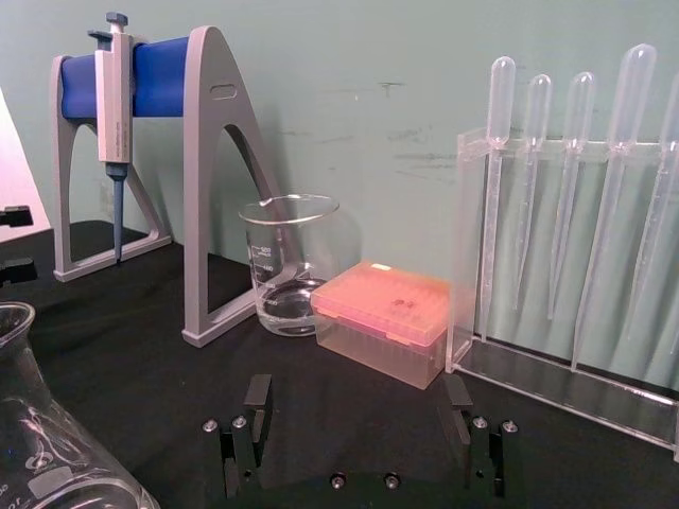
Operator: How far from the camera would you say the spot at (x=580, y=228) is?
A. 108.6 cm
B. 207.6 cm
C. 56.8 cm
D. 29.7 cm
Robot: D. 29.7 cm
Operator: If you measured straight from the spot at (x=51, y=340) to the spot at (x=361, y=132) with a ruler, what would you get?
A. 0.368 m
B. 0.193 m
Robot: A. 0.368 m
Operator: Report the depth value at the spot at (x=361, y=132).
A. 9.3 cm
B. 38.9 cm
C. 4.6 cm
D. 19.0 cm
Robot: B. 38.9 cm
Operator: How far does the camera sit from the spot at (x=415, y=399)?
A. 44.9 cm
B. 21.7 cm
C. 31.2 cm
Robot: C. 31.2 cm
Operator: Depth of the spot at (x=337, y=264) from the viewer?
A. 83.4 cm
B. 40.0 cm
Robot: B. 40.0 cm
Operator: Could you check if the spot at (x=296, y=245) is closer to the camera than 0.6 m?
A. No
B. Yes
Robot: B. Yes
